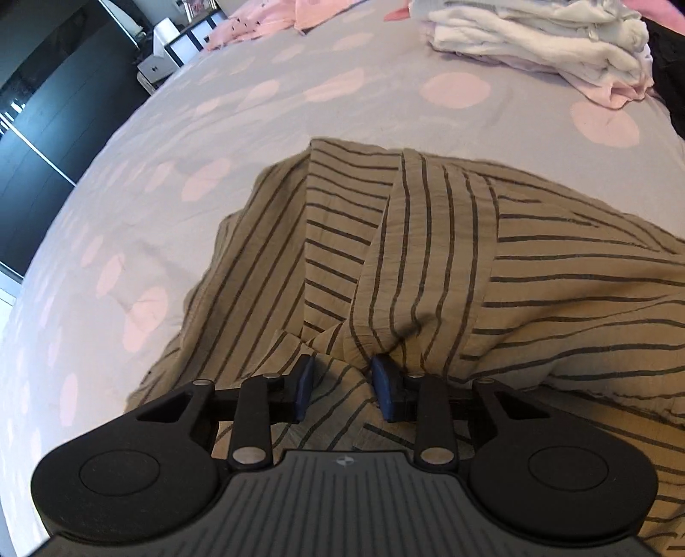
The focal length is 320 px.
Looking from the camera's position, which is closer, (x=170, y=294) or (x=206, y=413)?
(x=206, y=413)

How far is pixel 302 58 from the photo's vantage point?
428 mm

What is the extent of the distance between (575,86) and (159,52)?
5.085 ft

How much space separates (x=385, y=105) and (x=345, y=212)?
0.528 feet

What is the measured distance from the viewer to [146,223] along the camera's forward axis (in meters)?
0.357

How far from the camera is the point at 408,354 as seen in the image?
0.417 ft

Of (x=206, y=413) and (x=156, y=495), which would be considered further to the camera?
(x=206, y=413)

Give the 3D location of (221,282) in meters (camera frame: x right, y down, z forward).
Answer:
(-0.073, -0.001, 0.180)

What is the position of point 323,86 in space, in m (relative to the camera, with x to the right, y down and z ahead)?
(-0.027, -0.244, 0.340)

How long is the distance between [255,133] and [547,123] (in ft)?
1.029

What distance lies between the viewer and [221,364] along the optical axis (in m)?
0.170

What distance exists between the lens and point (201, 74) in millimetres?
680

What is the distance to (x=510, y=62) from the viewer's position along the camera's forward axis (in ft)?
0.778

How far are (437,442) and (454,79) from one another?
1.068 ft

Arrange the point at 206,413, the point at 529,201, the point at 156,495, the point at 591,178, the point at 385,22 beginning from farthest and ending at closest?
the point at 385,22 → the point at 591,178 → the point at 529,201 → the point at 206,413 → the point at 156,495

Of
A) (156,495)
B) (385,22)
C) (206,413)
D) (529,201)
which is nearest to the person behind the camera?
(156,495)

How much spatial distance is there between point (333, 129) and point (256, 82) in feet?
0.938

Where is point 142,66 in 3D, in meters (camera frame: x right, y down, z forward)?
(-1.068, -1.151, 1.130)

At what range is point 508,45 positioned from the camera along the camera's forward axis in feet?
0.705

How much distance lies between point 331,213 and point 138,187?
44.3 centimetres

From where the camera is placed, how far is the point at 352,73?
333mm

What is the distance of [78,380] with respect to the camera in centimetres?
27.7

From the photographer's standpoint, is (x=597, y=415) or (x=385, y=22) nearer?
(x=597, y=415)
